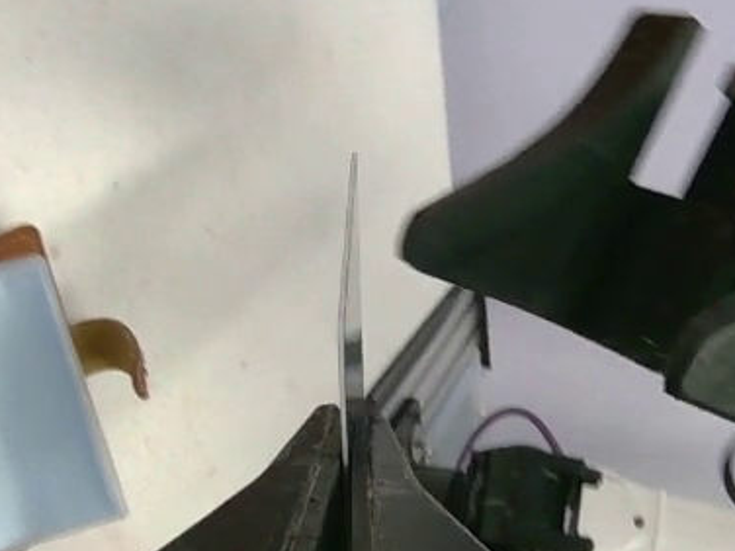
Depth-wise, pixel (108, 272) exceeds pixel (303, 524) by 25.0cm.
The camera is separated from pixel (202, 323) by 40.3cm.
Relative to the camera, pixel (432, 434) is deeper than pixel (382, 301) by 11.1cm.
